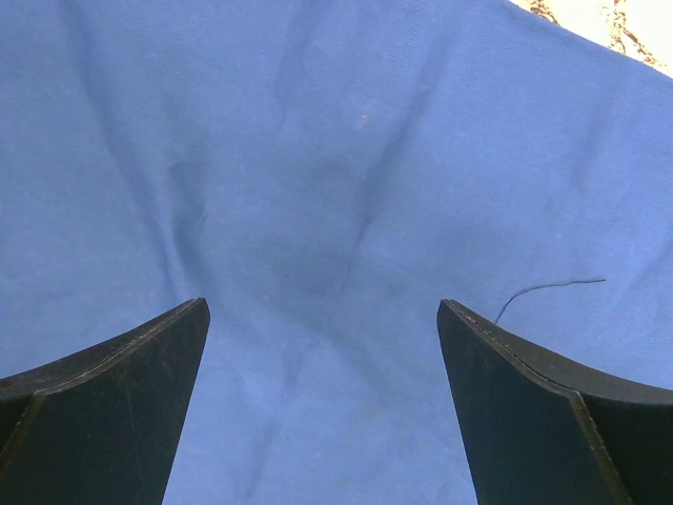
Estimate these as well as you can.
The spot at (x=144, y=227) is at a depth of 231mm.
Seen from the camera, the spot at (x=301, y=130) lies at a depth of 214mm.
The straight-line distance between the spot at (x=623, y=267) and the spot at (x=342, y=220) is 156mm.
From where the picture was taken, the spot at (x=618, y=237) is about 220mm away.
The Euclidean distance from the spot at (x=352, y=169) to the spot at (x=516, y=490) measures 165mm.
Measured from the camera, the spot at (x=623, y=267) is 224mm away.
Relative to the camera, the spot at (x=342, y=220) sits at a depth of 224mm.
